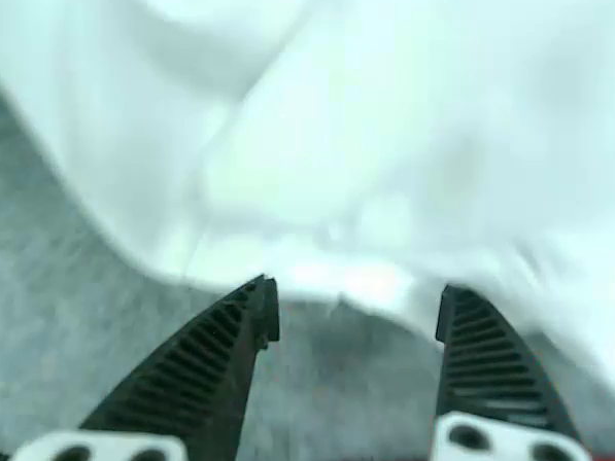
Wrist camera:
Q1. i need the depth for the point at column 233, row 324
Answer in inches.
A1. 4.3

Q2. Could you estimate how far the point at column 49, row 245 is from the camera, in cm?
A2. 13.6

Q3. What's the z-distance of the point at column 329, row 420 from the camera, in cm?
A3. 15.8

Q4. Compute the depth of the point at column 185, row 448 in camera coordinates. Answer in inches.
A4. 2.9

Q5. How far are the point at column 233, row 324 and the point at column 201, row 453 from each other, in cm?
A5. 3.5

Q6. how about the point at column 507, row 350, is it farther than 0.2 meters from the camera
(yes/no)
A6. no

